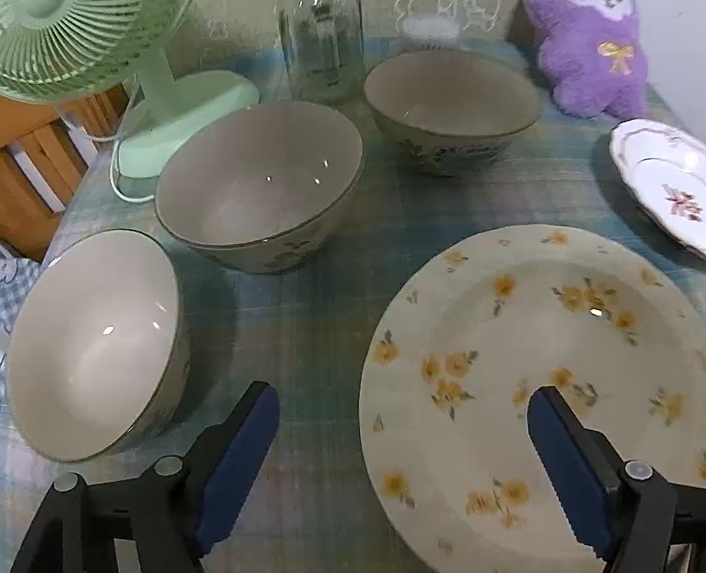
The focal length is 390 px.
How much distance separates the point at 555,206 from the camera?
0.261 metres

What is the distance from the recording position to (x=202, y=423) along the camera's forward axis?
0.205m

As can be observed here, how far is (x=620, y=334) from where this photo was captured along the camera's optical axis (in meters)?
0.189

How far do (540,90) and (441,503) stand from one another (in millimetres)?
401

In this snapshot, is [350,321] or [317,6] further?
[317,6]

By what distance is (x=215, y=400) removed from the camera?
0.694 ft

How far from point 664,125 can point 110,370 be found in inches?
19.38

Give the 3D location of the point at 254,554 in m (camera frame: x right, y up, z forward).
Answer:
(-0.056, -0.138, 0.164)

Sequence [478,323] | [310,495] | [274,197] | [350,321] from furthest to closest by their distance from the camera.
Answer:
[274,197] > [350,321] > [478,323] > [310,495]

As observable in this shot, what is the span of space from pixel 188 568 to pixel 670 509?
0.291 feet

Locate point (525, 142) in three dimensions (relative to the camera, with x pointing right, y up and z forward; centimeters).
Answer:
(14.8, 12.8, 30.3)

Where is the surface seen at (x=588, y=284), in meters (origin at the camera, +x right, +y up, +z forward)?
(0.136, 0.001, 0.198)

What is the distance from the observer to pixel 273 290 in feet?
0.810

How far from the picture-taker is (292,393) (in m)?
0.210

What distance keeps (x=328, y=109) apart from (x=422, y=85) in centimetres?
9.3

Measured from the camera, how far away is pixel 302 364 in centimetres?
21.9

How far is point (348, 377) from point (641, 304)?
0.176 meters

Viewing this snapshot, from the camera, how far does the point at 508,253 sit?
204 mm

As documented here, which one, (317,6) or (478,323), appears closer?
(478,323)

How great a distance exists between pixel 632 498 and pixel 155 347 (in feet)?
0.718

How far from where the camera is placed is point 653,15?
1.022 ft

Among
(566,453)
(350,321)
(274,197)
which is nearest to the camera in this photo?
(566,453)

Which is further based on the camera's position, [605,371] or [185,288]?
[185,288]
